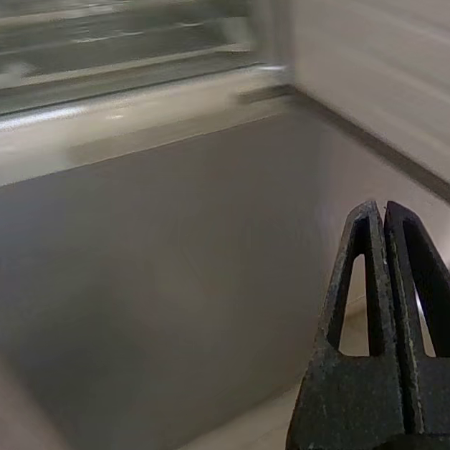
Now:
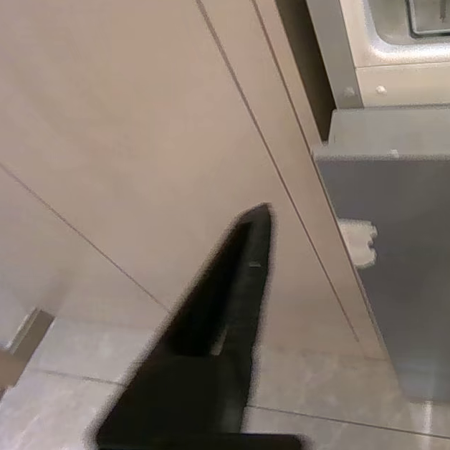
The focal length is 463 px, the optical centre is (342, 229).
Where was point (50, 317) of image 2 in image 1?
out of view
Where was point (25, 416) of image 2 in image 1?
out of view
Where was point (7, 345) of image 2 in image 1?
out of view
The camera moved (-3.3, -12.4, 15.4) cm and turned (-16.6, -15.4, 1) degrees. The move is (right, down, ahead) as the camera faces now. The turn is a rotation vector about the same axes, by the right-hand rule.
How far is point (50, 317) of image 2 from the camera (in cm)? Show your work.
In image 1: out of view, so can't triangulate
Estimated depth ≈ 134.7 cm
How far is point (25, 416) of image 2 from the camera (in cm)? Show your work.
In image 1: out of view, so can't triangulate
Estimated depth ≈ 118.0 cm
